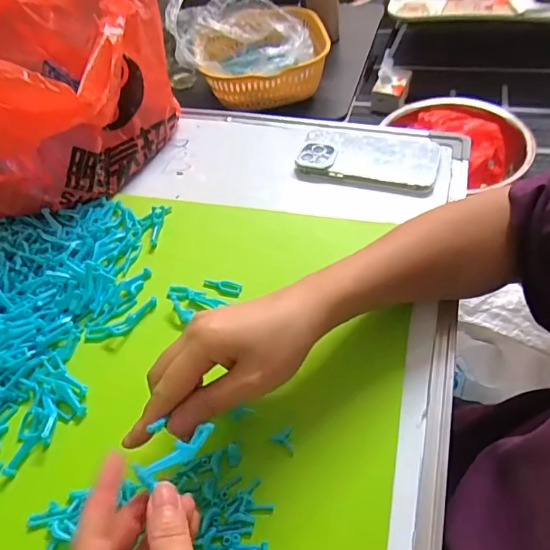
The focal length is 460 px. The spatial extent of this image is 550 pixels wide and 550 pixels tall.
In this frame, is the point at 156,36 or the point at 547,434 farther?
the point at 156,36

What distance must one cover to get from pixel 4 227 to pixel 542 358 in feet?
2.059

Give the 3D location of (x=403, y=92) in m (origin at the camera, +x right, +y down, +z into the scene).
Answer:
(0.373, -0.529, 1.325)

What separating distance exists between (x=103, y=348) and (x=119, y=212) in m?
0.166

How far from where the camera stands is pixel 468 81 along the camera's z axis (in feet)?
4.734

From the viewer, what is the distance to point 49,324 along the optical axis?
1.372 ft

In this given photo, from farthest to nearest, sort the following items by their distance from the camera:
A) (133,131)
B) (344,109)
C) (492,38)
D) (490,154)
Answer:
1. (492,38)
2. (490,154)
3. (344,109)
4. (133,131)

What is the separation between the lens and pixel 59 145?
19.15 inches

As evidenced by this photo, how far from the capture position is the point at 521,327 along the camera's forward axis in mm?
552

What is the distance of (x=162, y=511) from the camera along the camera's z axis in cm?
25.0

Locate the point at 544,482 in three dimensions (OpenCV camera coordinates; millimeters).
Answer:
(151, 116, 257)

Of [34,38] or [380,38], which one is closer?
[34,38]

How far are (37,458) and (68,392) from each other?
0.172 feet

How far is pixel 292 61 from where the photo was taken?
27.64 inches

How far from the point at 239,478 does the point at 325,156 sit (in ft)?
1.214

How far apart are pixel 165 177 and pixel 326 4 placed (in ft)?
1.831

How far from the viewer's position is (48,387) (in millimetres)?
389

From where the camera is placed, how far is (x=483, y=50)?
145.4 cm

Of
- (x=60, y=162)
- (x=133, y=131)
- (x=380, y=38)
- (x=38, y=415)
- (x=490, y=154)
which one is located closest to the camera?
(x=38, y=415)

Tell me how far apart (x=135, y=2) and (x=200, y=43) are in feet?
0.820

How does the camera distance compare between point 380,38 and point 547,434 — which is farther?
point 380,38

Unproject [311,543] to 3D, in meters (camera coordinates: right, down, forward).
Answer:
(0.025, 0.178, 0.309)

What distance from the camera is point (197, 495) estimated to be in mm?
328
